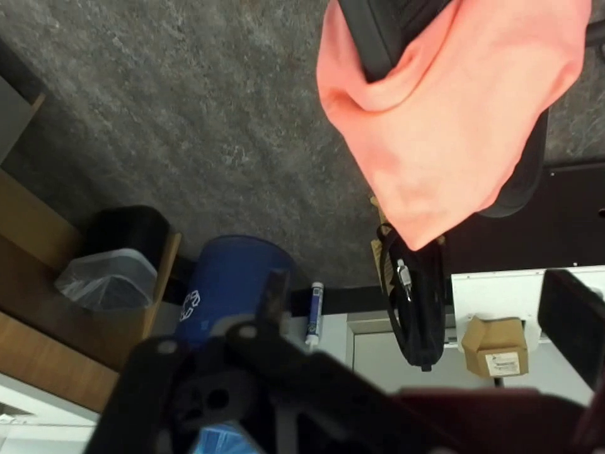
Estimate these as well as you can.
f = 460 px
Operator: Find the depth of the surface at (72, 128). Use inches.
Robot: 72.1 in
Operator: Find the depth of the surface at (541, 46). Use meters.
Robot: 0.271 m
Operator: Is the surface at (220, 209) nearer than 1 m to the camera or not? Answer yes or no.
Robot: no
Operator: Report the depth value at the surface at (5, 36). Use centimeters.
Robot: 152.3 cm
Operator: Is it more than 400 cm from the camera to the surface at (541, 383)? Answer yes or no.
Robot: no
